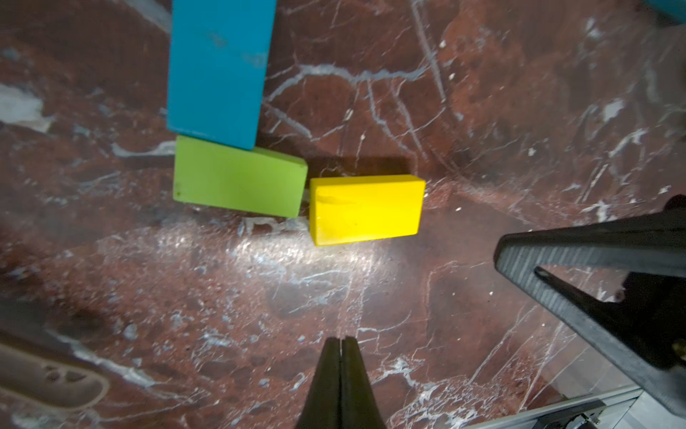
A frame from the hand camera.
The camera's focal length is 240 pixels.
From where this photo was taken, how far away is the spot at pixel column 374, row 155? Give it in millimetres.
about 129 mm
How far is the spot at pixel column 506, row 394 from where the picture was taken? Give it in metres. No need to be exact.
about 0.30 m
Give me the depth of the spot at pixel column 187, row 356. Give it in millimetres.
about 135 mm
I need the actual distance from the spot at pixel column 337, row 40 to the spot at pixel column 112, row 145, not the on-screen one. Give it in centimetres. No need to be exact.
about 10 cm
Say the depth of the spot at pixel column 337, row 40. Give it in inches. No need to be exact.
about 4 in
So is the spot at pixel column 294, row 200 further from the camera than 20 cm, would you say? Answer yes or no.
no
